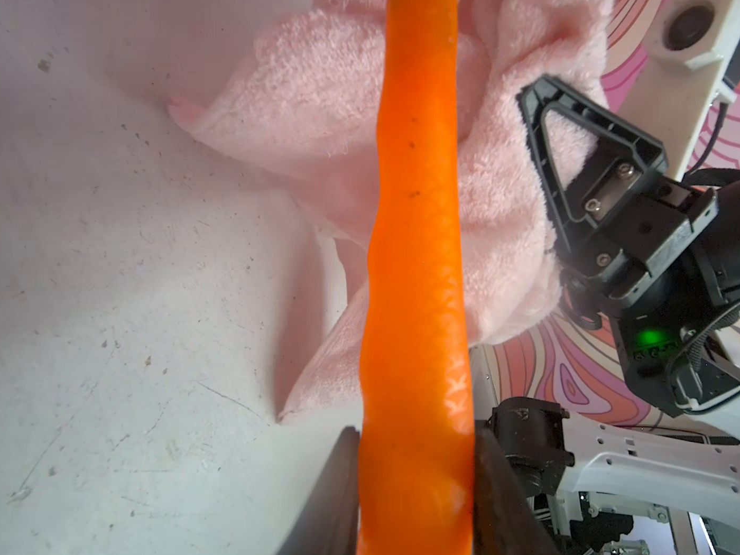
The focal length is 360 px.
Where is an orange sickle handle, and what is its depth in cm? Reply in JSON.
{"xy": [416, 452], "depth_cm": 7.0}
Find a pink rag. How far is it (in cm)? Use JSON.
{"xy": [289, 117], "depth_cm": 12.5}
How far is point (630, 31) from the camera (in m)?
0.519
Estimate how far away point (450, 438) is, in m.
0.072
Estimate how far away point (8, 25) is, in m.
0.142
